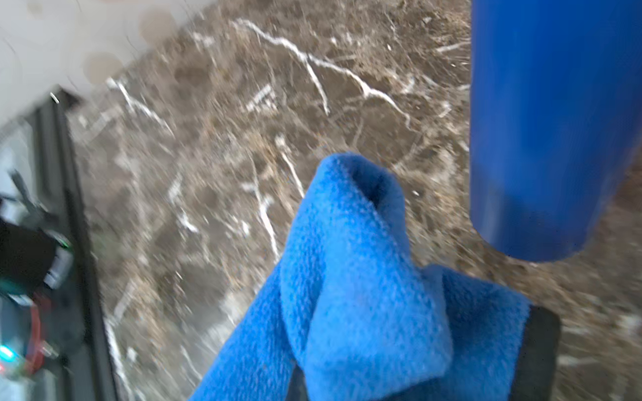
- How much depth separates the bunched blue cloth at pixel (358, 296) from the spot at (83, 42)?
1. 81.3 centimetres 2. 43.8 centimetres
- 2
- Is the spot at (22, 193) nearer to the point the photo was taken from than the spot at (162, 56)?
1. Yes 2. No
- 1
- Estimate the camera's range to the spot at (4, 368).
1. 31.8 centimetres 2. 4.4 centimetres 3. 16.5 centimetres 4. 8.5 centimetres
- 1
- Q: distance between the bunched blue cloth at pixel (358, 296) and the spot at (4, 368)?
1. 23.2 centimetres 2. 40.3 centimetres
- 2
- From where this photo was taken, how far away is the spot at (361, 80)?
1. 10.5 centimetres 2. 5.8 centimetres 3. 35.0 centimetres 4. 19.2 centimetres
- 3
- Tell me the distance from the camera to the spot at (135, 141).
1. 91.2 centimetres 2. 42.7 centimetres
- 2
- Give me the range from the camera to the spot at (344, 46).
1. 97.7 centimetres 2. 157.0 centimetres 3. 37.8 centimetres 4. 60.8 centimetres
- 3
